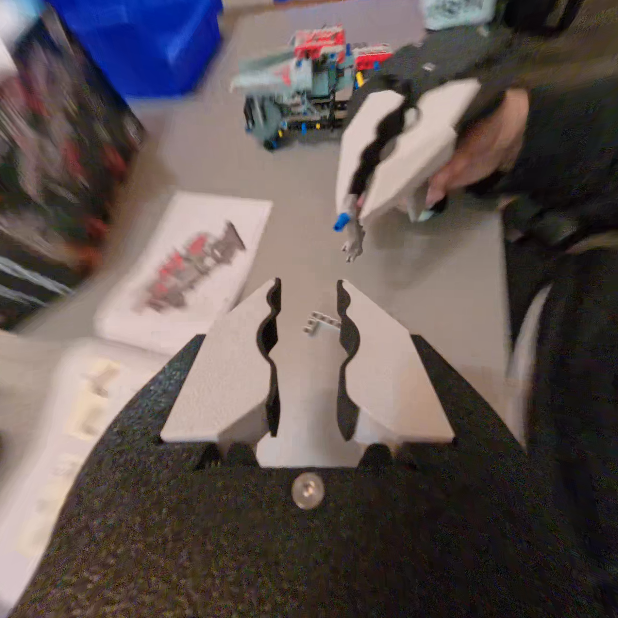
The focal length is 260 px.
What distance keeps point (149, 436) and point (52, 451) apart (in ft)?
0.86

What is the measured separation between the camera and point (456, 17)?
0.17m

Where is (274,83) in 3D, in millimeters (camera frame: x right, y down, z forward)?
(-34, -226, 265)

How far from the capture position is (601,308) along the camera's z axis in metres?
0.22

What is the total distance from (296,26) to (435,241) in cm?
46.1

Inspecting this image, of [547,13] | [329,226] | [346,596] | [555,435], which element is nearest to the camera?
[346,596]

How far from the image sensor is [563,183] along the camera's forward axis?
0.21 metres

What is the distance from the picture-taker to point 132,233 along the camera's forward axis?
1.040ft

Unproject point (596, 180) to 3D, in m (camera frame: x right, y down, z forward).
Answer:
(0.224, -0.100, 0.203)

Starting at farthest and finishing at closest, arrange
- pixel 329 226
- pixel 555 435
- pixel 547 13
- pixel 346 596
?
pixel 547 13 → pixel 329 226 → pixel 555 435 → pixel 346 596

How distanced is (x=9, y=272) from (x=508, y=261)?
499 millimetres

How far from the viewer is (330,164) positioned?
31.2 cm

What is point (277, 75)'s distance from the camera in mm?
261

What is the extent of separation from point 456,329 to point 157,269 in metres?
0.30

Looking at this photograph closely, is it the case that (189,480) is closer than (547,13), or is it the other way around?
(189,480)

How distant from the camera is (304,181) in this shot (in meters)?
0.31

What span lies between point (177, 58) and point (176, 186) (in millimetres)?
191

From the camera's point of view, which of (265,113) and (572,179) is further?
(265,113)

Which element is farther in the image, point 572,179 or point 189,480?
point 572,179

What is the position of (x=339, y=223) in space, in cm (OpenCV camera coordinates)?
(1.6, -4.4, 13.4)

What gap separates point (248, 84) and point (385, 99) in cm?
17.7

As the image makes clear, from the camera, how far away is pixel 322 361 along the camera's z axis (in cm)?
22.9

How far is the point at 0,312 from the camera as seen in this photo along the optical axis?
10.26 inches
